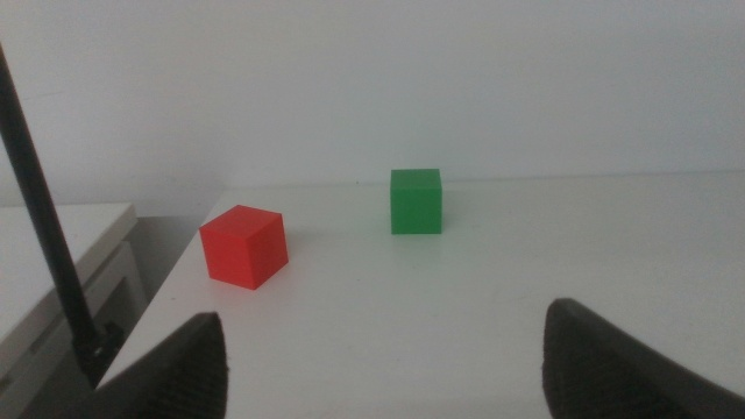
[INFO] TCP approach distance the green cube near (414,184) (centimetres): 39.2
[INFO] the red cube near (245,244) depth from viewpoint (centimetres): 44.4
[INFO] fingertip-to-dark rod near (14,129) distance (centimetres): 41.2
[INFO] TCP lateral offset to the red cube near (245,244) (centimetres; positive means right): -11.1
